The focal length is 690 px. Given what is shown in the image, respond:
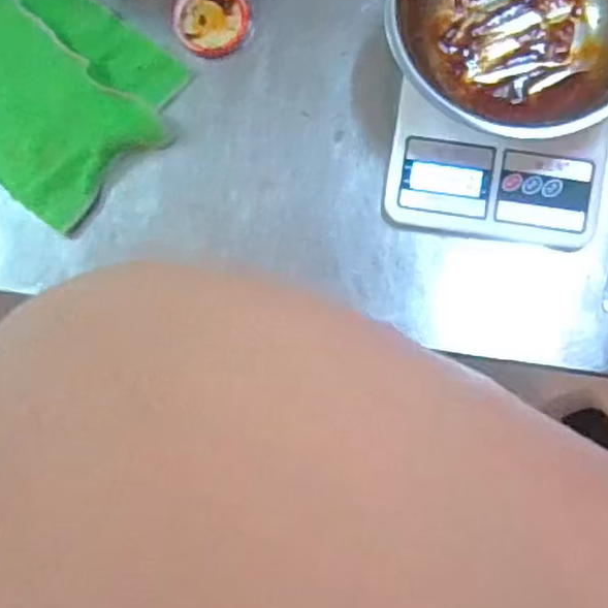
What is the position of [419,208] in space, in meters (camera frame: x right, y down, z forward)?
(0.088, -0.073, 0.517)

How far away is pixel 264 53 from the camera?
0.554 meters

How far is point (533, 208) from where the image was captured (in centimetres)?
50.5

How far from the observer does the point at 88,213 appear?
55.3 cm

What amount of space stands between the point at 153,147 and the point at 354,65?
6.84 inches

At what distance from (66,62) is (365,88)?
0.794 feet

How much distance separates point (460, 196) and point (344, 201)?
0.091m

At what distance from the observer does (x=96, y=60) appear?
21.92 inches

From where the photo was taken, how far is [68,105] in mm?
553

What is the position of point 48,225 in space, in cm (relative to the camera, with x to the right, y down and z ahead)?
(-20.1, -6.3, 55.5)

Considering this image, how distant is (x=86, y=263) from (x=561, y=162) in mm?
372

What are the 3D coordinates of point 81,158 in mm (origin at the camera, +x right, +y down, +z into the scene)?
(-176, -116, 551)

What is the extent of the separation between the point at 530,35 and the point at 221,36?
9.75 inches

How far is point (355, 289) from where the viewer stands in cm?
53.3

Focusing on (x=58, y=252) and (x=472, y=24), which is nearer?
(x=472, y=24)

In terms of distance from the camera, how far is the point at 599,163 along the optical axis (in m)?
0.491

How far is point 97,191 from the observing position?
0.552 metres

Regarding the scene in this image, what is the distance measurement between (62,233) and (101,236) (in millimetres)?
31

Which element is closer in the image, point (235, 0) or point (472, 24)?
point (472, 24)

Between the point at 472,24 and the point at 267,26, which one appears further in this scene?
the point at 267,26

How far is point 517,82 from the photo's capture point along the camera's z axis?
49.2 cm
